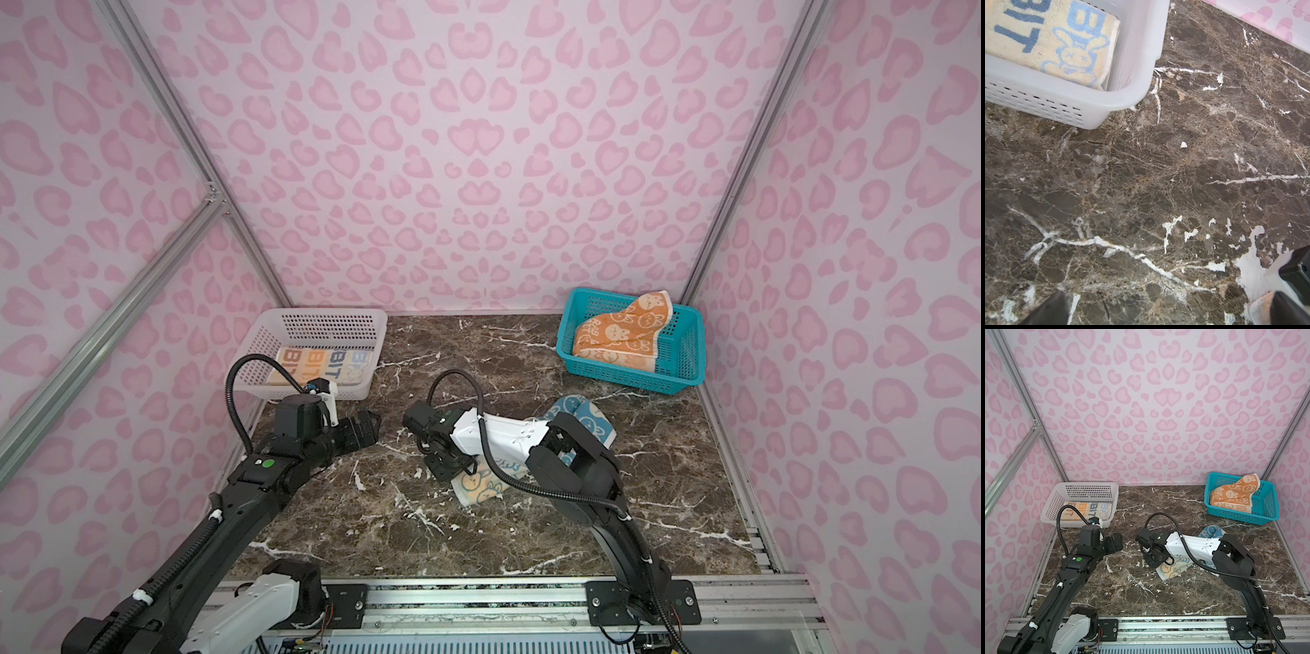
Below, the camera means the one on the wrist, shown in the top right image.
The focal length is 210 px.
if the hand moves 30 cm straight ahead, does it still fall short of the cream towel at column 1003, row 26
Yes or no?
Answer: No.
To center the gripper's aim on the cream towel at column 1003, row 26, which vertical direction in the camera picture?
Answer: Up.
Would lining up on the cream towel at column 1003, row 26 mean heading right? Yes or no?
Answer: No.
